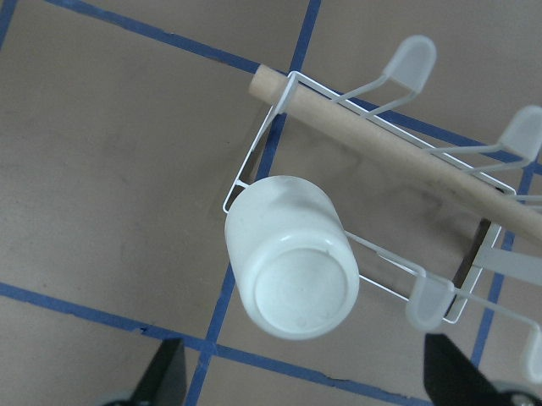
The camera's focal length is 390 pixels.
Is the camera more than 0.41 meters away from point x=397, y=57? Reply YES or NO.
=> NO
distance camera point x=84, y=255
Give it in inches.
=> 12.7 inches
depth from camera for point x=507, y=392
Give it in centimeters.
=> 10.4 centimeters
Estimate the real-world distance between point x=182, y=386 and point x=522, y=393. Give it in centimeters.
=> 10.7 centimeters
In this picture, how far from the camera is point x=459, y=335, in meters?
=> 0.355 meters
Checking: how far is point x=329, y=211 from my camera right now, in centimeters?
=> 21.4 centimeters
